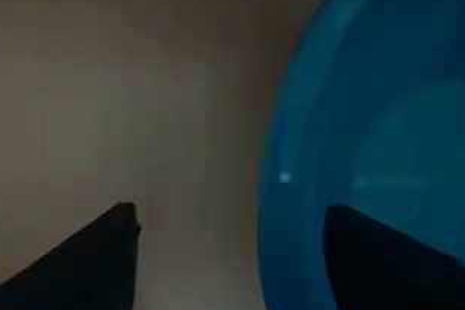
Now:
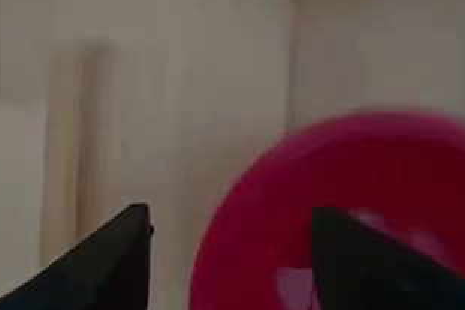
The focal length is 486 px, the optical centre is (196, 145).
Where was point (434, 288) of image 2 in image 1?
on the gripper
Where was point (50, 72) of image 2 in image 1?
out of view
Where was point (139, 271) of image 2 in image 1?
on the gripper
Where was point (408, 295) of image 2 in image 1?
on the gripper
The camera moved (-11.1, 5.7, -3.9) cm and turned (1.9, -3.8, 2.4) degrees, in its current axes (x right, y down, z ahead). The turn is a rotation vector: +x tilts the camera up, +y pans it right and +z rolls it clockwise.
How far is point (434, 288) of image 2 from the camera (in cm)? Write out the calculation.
Match in image 1: it moves with the camera, so can't triangulate
Estimated depth: about 6.8 cm
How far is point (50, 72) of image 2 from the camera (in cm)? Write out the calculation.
Match in image 1: out of view, so can't triangulate
Estimated depth: about 19.7 cm
